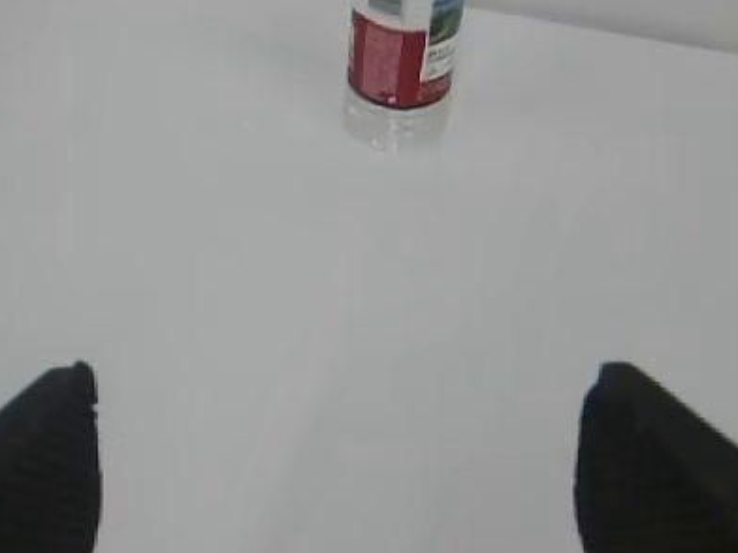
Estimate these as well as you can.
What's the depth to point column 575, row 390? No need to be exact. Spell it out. Four hundred thirty-eight millimetres
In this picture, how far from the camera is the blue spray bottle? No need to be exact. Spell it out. Not in this picture
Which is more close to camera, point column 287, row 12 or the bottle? The bottle
